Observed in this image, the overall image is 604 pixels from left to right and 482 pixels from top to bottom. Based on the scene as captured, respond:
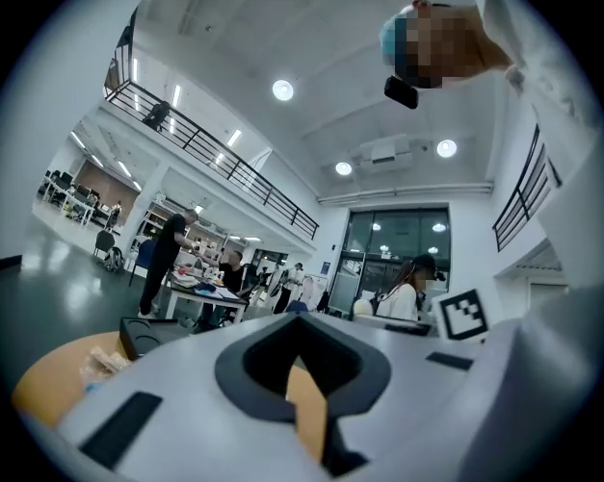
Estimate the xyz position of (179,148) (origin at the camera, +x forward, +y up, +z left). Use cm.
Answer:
(218.0, 194.2, 254.4)

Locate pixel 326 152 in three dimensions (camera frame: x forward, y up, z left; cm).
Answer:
(479.5, 323.7, -88.4)

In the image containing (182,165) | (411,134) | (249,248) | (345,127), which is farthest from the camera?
(249,248)

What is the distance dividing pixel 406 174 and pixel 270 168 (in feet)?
14.701

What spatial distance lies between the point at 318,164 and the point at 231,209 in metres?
3.827

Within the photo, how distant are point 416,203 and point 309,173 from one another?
3869 mm

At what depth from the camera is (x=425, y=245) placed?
3.535m

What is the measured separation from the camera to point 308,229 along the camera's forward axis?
18.857ft

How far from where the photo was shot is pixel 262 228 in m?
4.366

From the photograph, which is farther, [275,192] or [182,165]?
[275,192]

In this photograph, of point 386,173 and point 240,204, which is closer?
point 240,204

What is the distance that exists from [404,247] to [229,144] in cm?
737.5

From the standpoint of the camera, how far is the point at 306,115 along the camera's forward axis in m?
3.703

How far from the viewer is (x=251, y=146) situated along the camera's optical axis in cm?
487.8

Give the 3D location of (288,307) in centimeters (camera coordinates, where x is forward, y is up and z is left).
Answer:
(241.7, -117.2, 23.5)

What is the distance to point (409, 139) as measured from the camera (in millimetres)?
3075

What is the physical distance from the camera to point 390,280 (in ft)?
12.411

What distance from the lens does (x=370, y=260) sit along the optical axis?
439.0cm

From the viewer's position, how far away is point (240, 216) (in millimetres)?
3959

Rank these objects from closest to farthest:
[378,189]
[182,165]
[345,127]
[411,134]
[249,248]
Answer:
1. [182,165]
2. [411,134]
3. [345,127]
4. [378,189]
5. [249,248]

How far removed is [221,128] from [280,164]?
2.837 metres

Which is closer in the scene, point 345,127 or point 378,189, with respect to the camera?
point 345,127

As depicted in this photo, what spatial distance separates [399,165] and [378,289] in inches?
146.90
